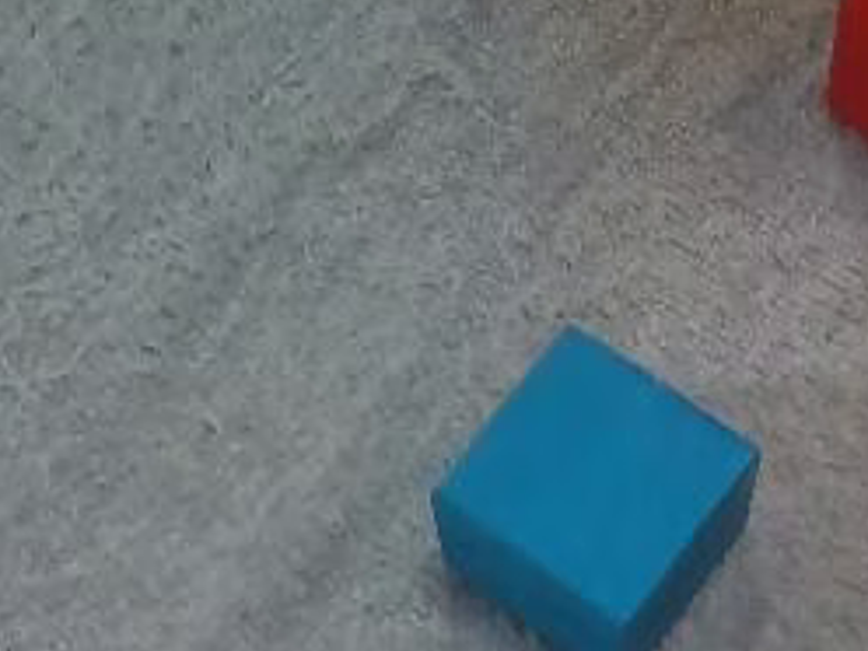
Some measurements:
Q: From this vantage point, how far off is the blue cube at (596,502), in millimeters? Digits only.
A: 357
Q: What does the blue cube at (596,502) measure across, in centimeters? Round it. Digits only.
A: 5
